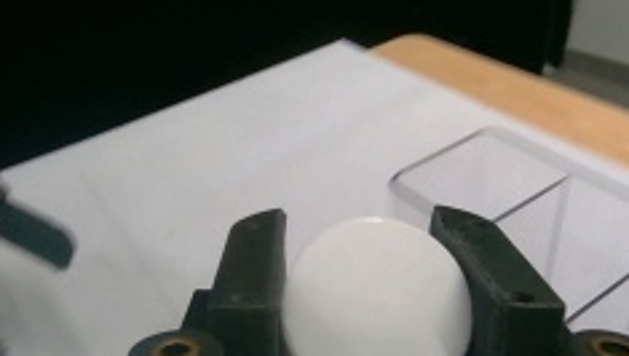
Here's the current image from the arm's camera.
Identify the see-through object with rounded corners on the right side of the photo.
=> A clear divided container
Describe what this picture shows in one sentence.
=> A dark two-fingered gripper has a smooth white rounded object between its fingers, above a white-covered table with a clear divided container on the right.
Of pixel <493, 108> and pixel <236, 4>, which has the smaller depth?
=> Pixel <493, 108>.
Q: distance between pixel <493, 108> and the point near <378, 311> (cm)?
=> 44.6 centimetres.
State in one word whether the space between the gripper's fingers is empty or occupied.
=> Occupied
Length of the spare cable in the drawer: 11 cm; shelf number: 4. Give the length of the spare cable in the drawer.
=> 11 cm
